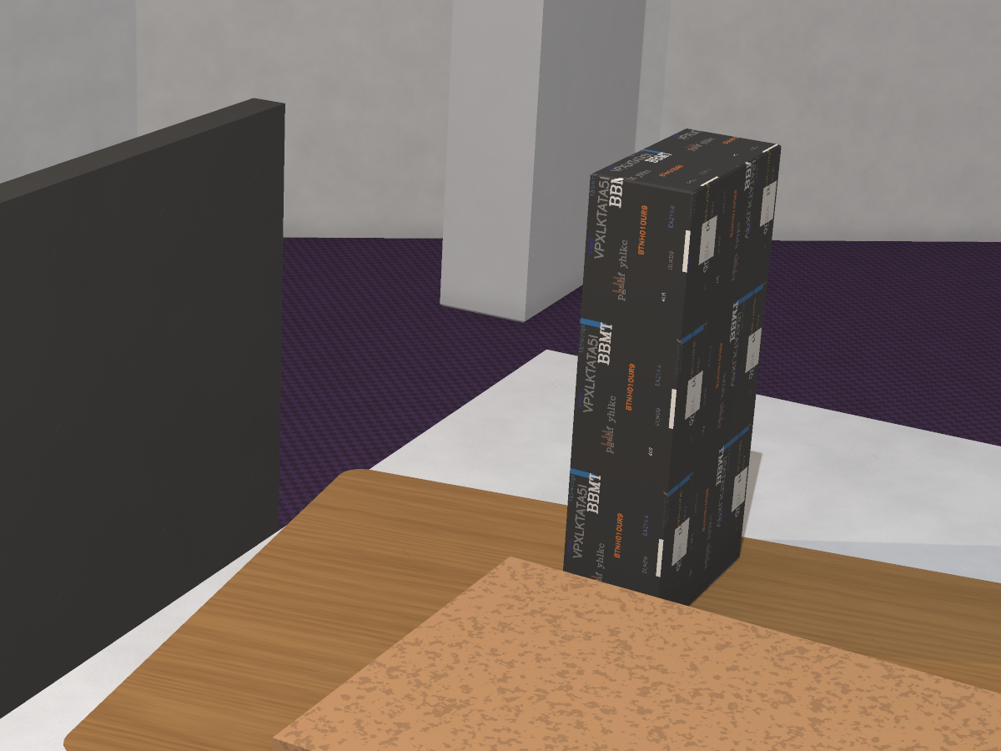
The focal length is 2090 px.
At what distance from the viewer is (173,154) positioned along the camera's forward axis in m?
1.04

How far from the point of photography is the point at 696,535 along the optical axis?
80.5 cm

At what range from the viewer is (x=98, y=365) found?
1.02 m

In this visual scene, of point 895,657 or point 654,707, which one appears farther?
point 895,657

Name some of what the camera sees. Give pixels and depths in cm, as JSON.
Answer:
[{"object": "box", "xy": [669, 362], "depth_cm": 75.1}]

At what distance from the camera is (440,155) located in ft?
12.13

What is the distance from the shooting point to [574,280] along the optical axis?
349.2cm

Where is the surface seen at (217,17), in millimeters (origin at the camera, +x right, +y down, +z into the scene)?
(-481, -607, 3552)

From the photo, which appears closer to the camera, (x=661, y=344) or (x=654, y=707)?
(x=654, y=707)

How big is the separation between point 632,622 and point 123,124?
302.9cm

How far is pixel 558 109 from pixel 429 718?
2718 millimetres

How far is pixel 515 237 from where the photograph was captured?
3.30m

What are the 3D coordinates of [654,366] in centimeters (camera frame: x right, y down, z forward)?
(5.6, -0.3, 75.4)

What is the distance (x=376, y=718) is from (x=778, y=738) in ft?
0.39

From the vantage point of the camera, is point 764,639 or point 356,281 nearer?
point 764,639

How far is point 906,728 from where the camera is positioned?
2.078 ft

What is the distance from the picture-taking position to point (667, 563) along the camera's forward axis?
2.569 ft

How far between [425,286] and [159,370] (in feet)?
7.96
